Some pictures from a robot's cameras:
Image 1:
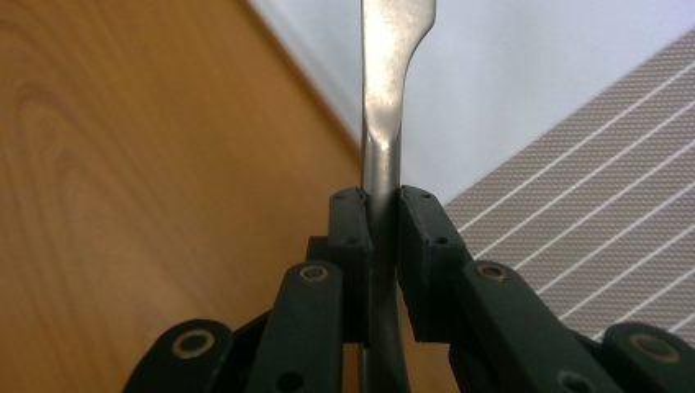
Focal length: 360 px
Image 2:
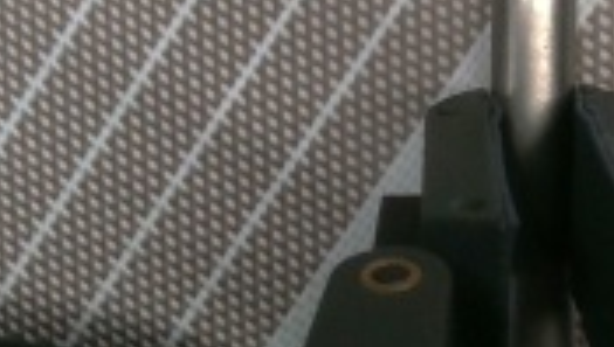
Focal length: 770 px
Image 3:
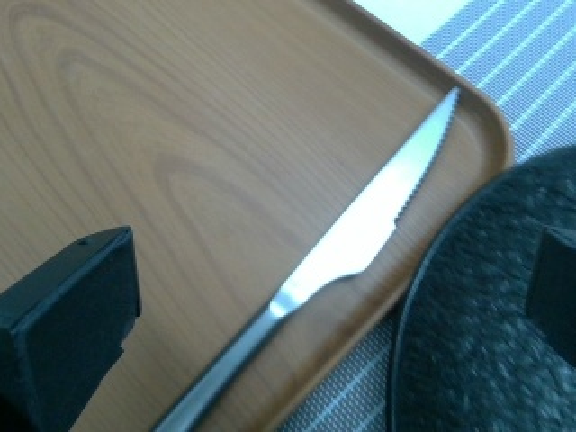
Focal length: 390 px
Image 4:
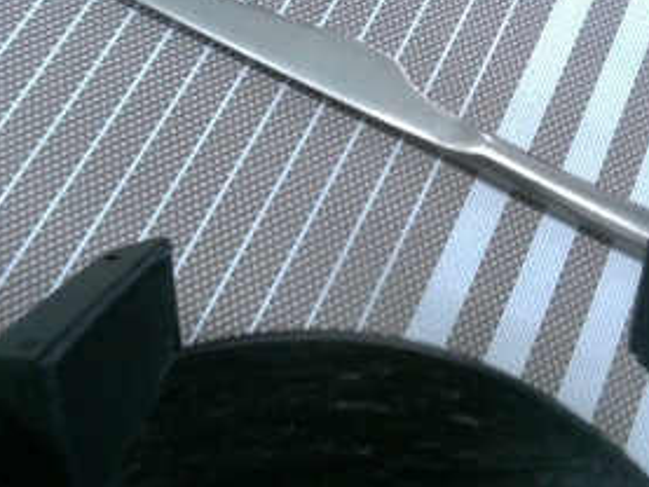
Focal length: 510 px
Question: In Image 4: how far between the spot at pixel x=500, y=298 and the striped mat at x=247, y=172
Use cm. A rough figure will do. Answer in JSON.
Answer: {"answer_cm": 8}

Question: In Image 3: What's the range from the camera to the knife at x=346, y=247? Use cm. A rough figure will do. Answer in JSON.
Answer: {"answer_cm": 16}

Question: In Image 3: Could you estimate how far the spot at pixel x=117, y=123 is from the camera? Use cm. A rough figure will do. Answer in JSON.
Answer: {"answer_cm": 19}

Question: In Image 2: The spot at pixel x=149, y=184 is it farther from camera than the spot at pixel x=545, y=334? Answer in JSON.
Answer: {"answer": true}

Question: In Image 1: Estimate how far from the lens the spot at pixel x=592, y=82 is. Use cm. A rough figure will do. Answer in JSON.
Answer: {"answer_cm": 15}

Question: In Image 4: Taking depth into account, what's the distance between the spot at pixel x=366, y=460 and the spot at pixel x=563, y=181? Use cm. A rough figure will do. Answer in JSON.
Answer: {"answer_cm": 10}

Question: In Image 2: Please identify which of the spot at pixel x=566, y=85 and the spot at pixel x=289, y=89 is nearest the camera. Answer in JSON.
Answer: {"answer": "spot at pixel x=566, y=85"}

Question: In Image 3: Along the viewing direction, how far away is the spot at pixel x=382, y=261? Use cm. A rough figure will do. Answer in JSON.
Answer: {"answer_cm": 16}

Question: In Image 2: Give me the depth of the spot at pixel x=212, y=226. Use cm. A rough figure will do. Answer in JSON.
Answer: {"answer_cm": 12}

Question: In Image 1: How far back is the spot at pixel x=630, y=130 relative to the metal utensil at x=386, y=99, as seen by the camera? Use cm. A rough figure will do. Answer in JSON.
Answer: {"answer_cm": 6}

